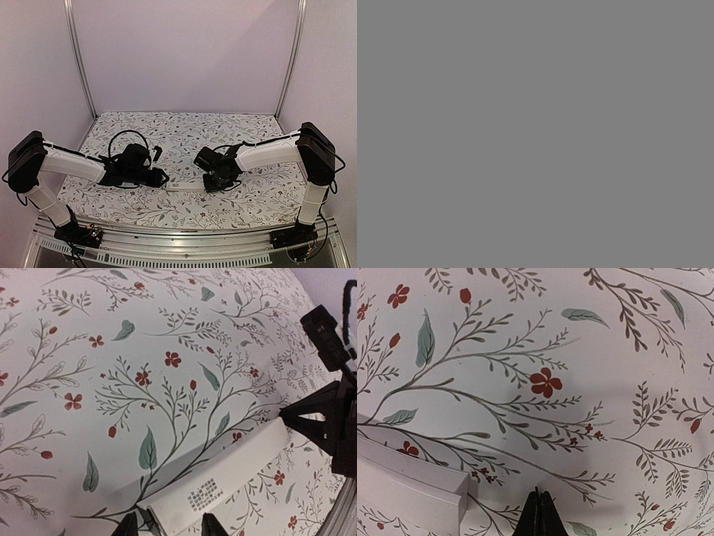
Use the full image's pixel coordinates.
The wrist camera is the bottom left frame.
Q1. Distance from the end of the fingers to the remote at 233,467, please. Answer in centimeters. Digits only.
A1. 8

